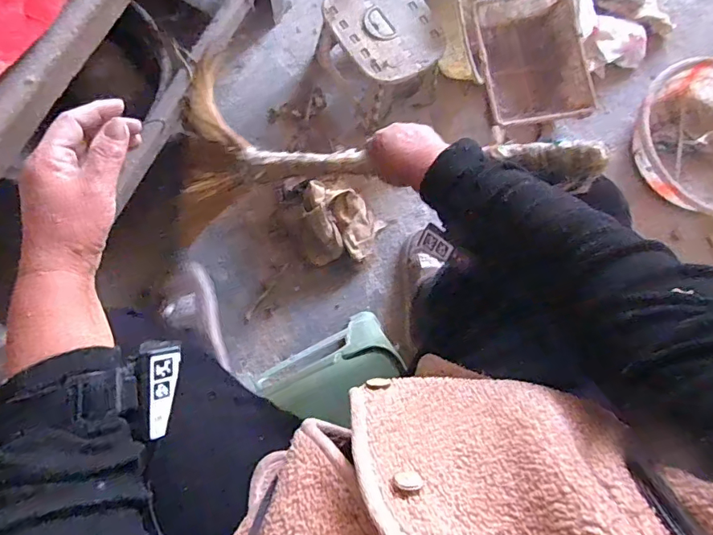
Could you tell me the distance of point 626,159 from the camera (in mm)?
1156

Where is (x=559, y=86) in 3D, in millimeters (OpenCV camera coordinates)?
(495, -445, 1114)

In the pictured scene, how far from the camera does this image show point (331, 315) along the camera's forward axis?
3.350 feet

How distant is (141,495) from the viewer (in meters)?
0.349

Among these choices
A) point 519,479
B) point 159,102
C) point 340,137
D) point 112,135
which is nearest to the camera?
point 519,479

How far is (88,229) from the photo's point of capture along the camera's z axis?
324 millimetres

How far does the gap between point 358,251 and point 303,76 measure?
460 millimetres

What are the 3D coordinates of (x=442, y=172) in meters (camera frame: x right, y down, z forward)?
(0.089, -0.101, 0.482)

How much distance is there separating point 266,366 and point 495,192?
0.692m

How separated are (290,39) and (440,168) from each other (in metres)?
0.829

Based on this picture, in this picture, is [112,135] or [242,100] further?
[242,100]

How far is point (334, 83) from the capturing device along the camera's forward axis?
1060 millimetres

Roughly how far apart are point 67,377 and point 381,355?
1.392ft

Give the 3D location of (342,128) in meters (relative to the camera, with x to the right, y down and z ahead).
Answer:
(-0.034, -0.333, 1.072)

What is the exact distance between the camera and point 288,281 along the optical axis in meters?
1.006

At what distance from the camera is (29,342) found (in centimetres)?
30.1

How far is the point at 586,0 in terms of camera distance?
3.607 feet

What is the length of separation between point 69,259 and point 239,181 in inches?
19.13

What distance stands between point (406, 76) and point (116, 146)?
69.4cm

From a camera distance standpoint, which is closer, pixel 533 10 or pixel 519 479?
pixel 519 479

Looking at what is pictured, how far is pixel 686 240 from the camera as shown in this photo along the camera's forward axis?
3.727 ft

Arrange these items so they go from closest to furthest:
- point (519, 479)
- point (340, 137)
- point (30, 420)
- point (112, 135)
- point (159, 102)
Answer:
point (519, 479) < point (30, 420) < point (112, 135) < point (159, 102) < point (340, 137)

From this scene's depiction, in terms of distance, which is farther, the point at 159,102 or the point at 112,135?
the point at 159,102
